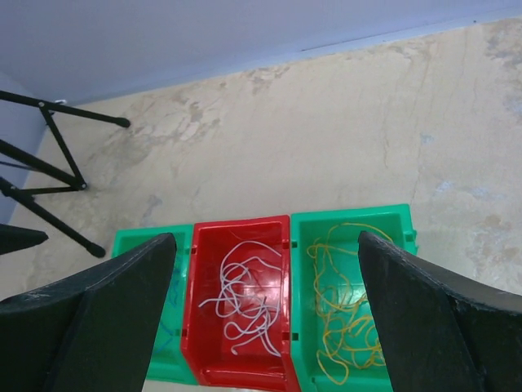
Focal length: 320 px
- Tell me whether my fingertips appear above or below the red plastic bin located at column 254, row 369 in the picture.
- The fingertips appear above the red plastic bin located at column 254, row 369 in the picture.
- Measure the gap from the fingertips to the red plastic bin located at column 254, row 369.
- Around 25.2cm to the red plastic bin located at column 254, row 369.
